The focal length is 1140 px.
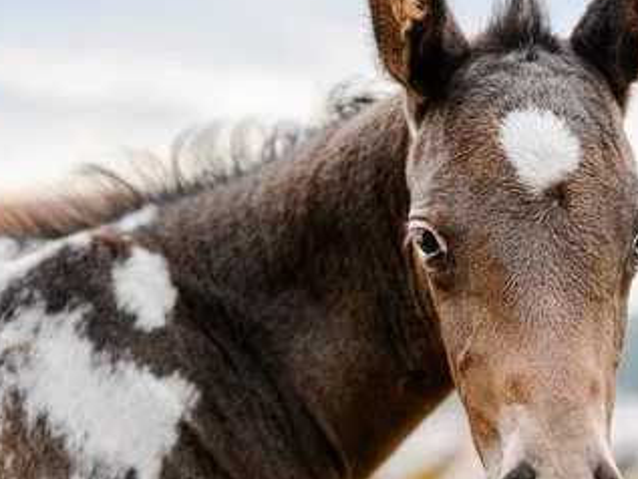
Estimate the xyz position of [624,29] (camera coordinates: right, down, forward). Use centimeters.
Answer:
(87, -59, 324)

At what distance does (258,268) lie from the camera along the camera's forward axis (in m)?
3.47

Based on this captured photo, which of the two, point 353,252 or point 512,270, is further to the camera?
point 353,252

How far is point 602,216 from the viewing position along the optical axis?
9.06 feet

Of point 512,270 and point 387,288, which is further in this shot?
point 387,288

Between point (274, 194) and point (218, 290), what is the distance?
0.36 m

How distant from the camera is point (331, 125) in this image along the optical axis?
12.6ft

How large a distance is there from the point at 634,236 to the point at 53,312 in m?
1.59

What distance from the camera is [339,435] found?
3.40 metres

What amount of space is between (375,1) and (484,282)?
2.99ft

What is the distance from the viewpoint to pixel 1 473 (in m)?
2.94

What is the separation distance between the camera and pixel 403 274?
337 cm

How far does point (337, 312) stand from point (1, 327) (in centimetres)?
97

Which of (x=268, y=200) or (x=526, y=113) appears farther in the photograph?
(x=268, y=200)

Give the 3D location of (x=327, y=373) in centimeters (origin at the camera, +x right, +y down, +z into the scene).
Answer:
(2, 40, 339)

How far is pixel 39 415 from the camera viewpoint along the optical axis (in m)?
3.03

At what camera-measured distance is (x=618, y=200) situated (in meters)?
2.81

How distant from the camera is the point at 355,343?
3398 mm

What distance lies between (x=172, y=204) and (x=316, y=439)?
912 mm

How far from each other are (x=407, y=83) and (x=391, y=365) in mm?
837

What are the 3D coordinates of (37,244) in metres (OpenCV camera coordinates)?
(-0.88, 0.02, 3.57)
